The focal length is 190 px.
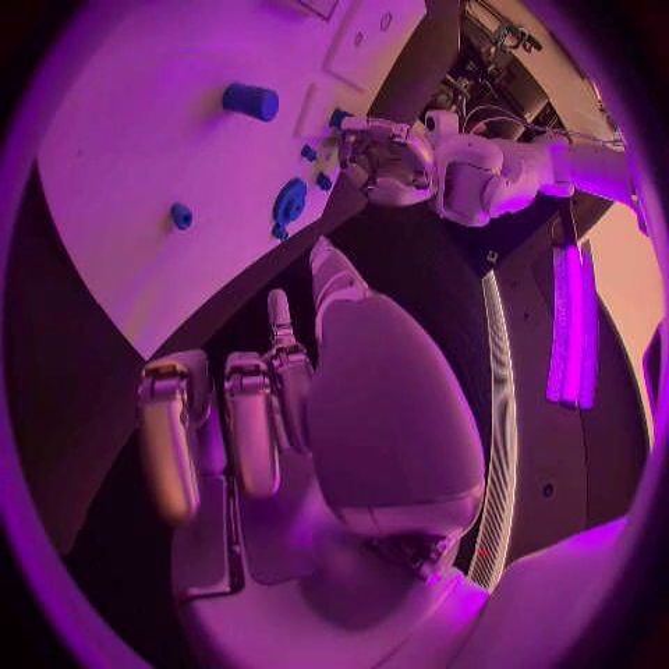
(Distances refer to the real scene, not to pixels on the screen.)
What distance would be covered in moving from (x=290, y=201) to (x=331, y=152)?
0.328 feet

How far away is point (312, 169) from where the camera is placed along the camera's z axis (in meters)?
0.243

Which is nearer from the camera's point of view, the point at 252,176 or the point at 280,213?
the point at 252,176

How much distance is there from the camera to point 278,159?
171 millimetres

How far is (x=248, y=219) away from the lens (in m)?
0.201

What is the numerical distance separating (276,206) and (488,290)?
9.069 ft

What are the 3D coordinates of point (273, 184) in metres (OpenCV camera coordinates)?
(-0.066, -0.145, 0.197)

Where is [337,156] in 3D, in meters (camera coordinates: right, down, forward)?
(0.016, -0.244, 0.272)

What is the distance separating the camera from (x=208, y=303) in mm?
239

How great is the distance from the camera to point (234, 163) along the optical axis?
4.95 inches

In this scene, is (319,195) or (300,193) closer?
(300,193)

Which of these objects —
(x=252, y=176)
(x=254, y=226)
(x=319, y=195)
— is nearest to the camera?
(x=252, y=176)

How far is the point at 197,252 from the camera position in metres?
0.159

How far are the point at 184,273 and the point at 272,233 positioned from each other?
5.88 inches

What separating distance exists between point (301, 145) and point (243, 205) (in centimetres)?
9.3

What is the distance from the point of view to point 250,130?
0.111m

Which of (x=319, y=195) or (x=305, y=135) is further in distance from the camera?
(x=319, y=195)

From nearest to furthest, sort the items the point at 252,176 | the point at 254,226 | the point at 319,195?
the point at 252,176
the point at 254,226
the point at 319,195

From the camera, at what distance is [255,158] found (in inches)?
5.60

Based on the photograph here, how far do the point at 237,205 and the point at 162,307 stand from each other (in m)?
0.117

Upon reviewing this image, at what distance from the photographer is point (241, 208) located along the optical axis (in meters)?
0.178

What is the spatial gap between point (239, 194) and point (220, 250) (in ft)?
0.195

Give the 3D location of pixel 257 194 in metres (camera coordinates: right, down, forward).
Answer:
(-0.081, -0.127, 0.184)
